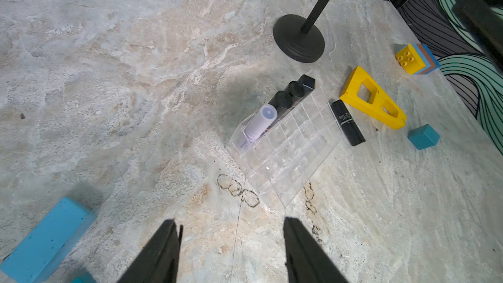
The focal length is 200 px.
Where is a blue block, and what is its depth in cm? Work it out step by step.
Pixel: (32, 262)
Edges: (34, 229), (64, 257)
Span in the image = √((64 - 34)² + (257 - 229)²) = 41 px
True span ≈ 3.4 cm
Depth = focal length × true span / span in the image = 200 × 3.4 / 41 = 16.6 cm
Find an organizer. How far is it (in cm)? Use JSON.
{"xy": [280, 161], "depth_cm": 28.5}
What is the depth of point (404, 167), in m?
0.353
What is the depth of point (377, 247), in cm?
27.6
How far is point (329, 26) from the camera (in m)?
0.477
